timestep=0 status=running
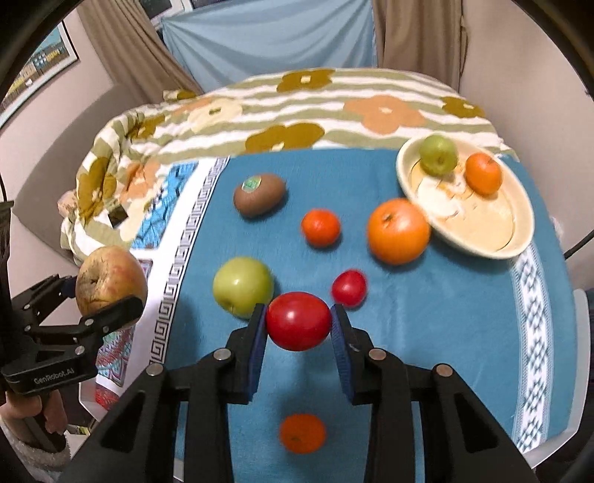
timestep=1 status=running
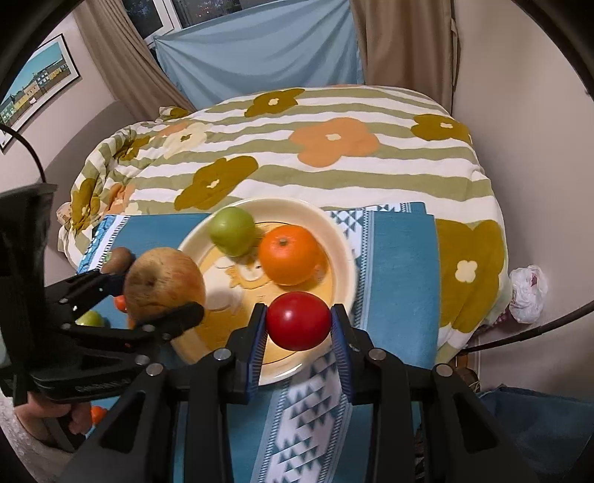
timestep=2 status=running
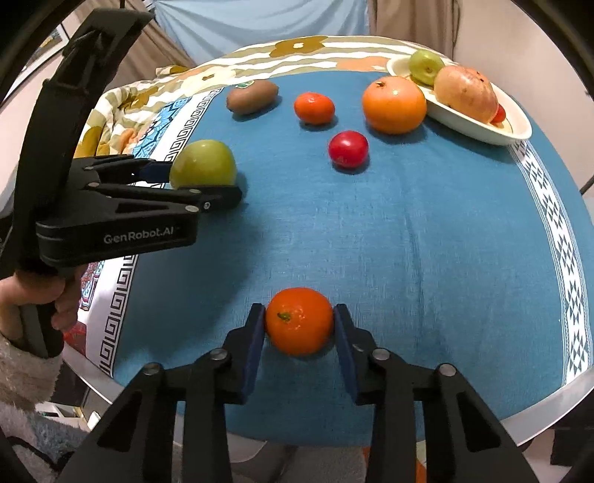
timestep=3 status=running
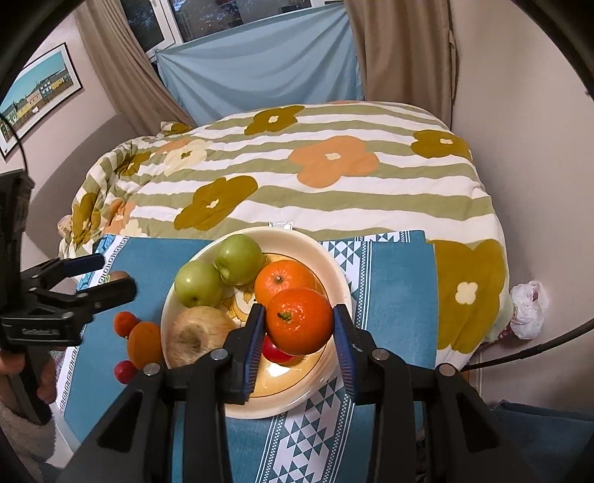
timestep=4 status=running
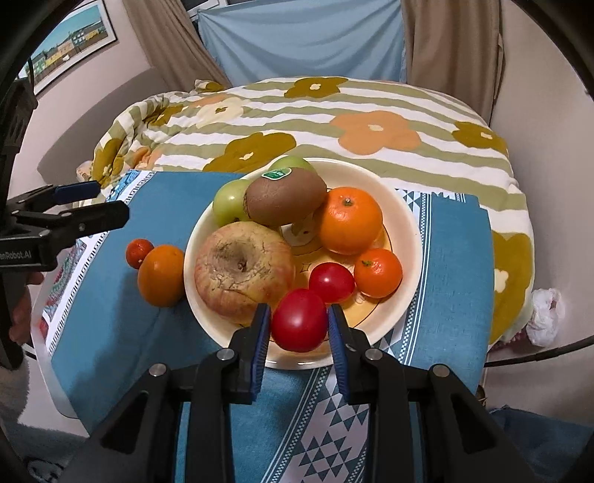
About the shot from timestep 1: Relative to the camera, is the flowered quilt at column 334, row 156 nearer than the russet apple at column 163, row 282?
no

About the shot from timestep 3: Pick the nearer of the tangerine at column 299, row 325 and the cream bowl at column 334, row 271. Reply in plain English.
It's the tangerine.

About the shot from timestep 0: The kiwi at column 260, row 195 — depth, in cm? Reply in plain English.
It's about 24.3 cm away.

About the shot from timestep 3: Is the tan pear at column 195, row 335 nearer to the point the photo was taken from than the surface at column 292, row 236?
yes

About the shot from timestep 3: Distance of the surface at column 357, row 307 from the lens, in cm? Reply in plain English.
21.5 cm, roughly.

